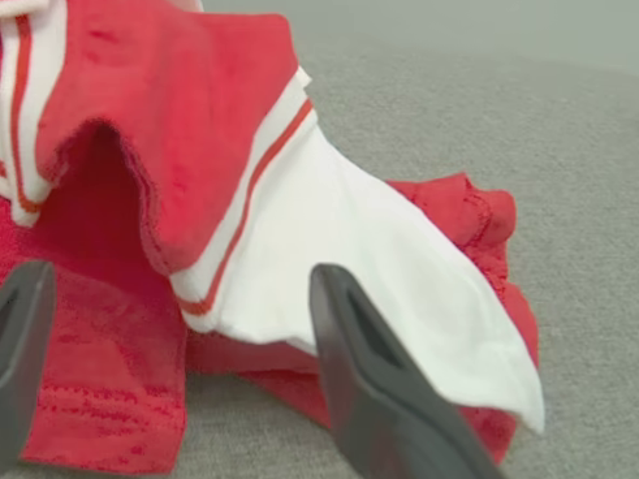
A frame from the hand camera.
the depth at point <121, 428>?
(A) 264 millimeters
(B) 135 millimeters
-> (B)
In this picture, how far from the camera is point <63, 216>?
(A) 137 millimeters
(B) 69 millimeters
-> (A)
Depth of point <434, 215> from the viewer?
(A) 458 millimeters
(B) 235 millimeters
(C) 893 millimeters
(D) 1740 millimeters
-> (B)
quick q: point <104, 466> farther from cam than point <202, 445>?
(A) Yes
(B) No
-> (B)
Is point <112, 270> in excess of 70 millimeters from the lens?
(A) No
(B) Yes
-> (B)
